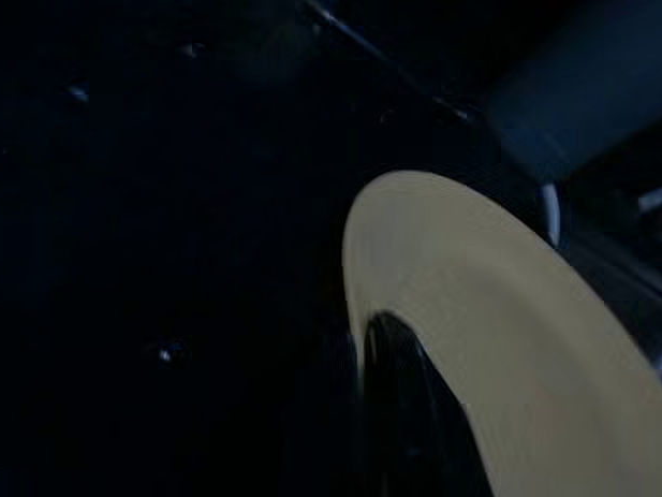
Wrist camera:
From the viewpoint of this photo, the point at (533, 422) is 6.6 inches away.
From the lens, the point at (358, 29) is about 13.4 inches away.
The distance between the lens and the point at (621, 137) is 15.4 inches.
Of the point at (552, 234) and the point at (537, 393), the shallower in depth is the point at (537, 393).
The range offset of the point at (580, 149) beyond the point at (267, 191) is 8.4 inches.
The straight-line distance between the point at (267, 191) and the point at (537, 393) is 5.6 inches.
